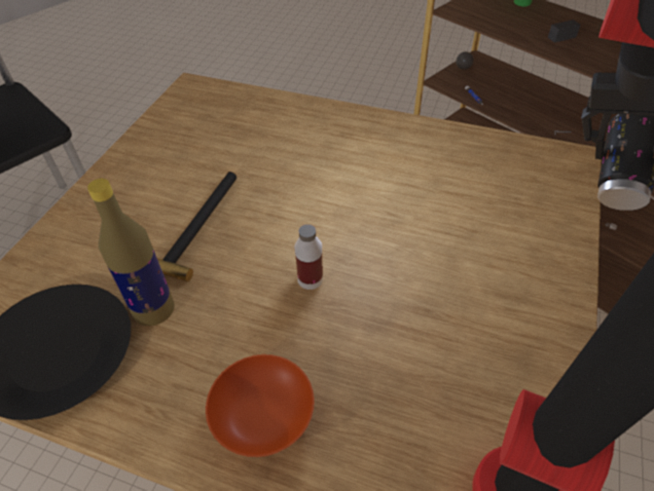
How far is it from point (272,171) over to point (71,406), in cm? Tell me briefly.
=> Around 63.7 cm.
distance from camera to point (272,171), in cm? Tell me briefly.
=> About 122.7 cm.
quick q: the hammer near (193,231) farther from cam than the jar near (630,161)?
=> yes
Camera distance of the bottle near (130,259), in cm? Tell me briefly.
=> That's 82.5 cm.
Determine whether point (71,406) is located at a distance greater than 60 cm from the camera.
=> yes
